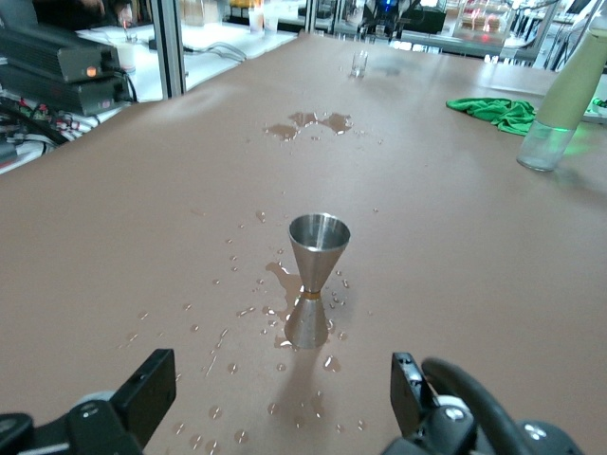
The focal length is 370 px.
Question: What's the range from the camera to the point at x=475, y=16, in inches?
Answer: Estimated at 89.2 in.

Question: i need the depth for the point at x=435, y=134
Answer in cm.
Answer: That's 80.8 cm.

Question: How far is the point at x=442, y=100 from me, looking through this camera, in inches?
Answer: About 41.1 in.

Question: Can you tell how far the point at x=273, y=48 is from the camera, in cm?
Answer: It's 139.1 cm away.

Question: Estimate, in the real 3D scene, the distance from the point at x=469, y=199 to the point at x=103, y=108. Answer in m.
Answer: My estimate is 0.727 m.

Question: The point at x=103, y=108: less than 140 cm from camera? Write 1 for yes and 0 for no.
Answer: 1

